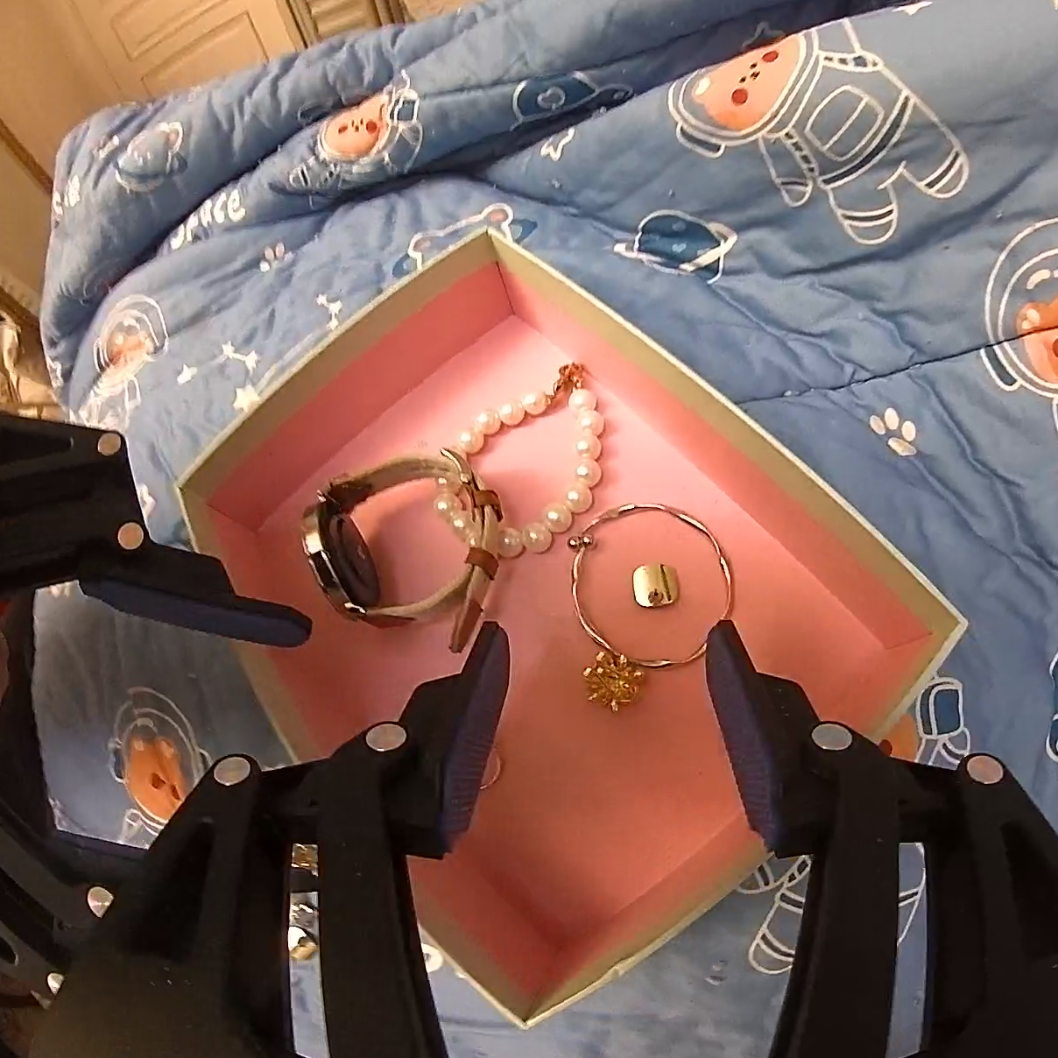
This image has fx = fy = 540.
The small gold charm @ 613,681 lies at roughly 0.157m from the camera.
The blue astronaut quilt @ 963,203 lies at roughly 0.129m from the camera.
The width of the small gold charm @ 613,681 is 0.017m.
